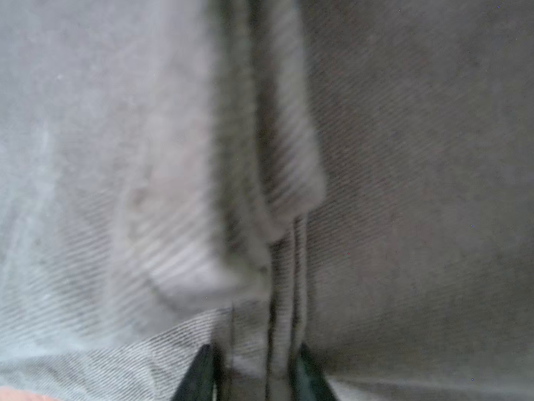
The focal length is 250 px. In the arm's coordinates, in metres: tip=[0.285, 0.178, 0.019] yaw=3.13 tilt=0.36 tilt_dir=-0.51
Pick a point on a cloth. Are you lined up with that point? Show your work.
Cloth: pixel (442, 283)
Going straight down, the gripper lands at: (251, 358)
Offset right in the image ≈ 0.059 m
Offset up in the image ≈ 0.036 m
Image right, in the arm's axes = (cos(yaw), sin(yaw)) = (cos(3.13), sin(3.13)) = (-1.000, 0.012)
Image up, in the arm's axes = (-sin(yaw), cos(yaw)) = (-0.012, -1.000)
Move = offset right × image right + offset up × image up = 0.059 × (-1.000, 0.012) + 0.036 × (-0.012, -1.000) = (-0.059, -0.035) m
Target = tip + move = (0.285, 0.178) + (-0.059, -0.035) = (0.226, 0.143) m
Length of the move = √((-0.059)² + (-0.035)²) = 0.069 m
Lined up (within 0.02 m)? 0.069 ≥ 0.02, so no
